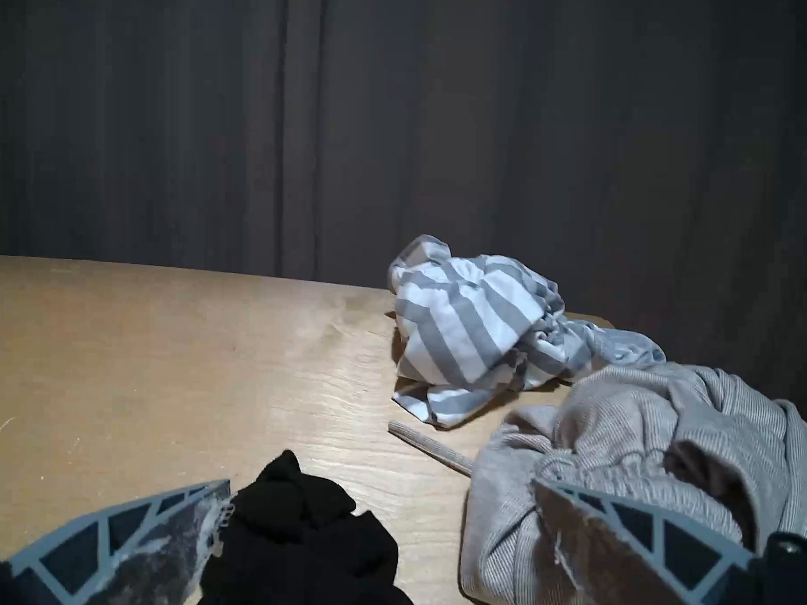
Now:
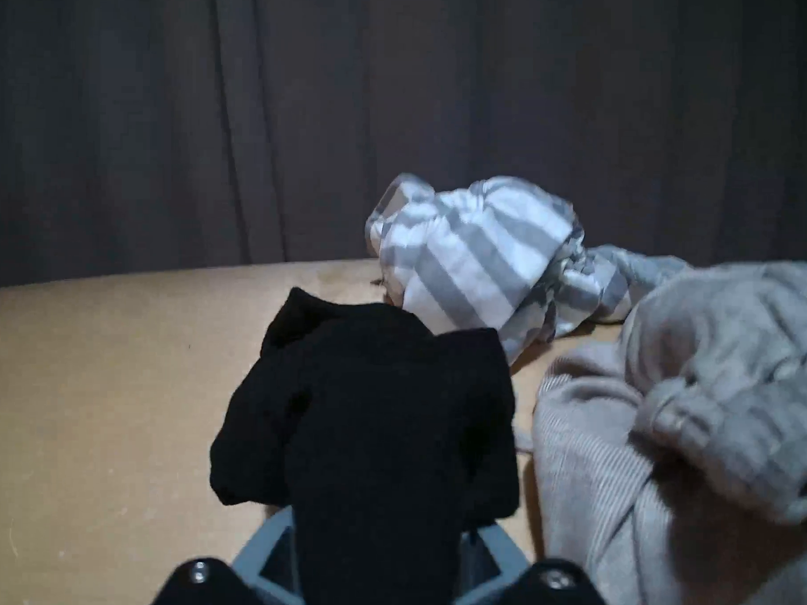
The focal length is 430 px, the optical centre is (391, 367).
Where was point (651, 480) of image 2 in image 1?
[534, 510]
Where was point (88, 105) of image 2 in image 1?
[155, 92]
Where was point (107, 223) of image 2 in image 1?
[156, 203]
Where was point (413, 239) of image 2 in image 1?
[421, 300]
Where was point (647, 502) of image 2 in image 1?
[528, 523]
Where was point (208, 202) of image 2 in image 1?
[252, 199]
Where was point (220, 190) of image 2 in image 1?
[265, 190]
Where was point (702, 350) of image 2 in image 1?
[585, 434]
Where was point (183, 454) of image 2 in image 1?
[228, 439]
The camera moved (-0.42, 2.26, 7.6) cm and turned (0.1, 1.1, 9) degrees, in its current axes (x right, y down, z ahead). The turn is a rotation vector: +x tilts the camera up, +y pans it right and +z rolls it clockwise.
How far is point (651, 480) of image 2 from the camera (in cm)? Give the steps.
In image 1: (534, 510)
Lens distortion: too large to triangulate
Depth by eye: about 11.7 cm
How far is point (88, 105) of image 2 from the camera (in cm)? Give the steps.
In image 1: (155, 92)
Lens distortion: too large to triangulate
Depth by eye: about 74.8 cm
